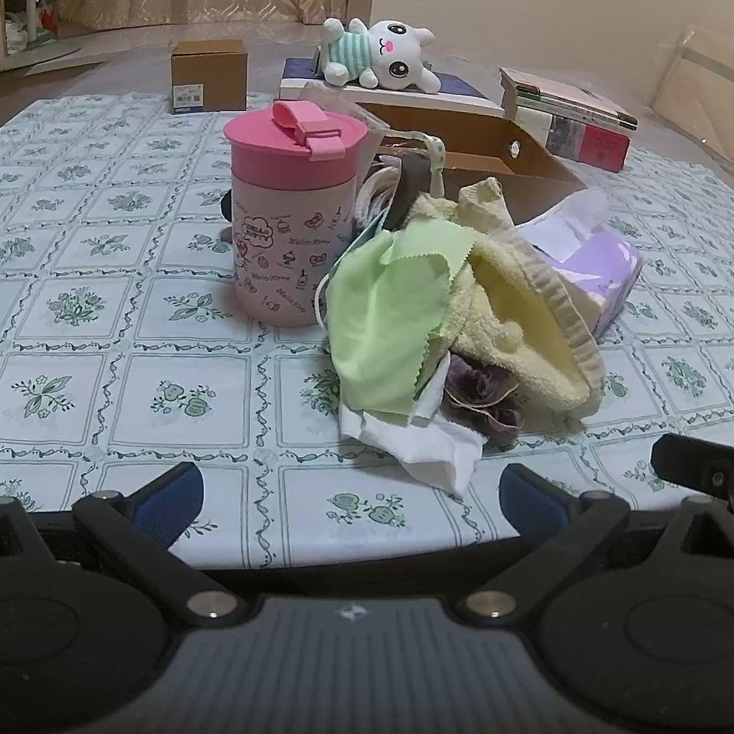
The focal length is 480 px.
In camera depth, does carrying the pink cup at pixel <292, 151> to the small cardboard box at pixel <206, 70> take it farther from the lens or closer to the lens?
farther
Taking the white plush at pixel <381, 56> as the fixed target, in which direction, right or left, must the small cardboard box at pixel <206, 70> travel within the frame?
right
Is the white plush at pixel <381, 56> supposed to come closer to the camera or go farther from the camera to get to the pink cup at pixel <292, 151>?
closer
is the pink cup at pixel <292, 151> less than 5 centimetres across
Nope.
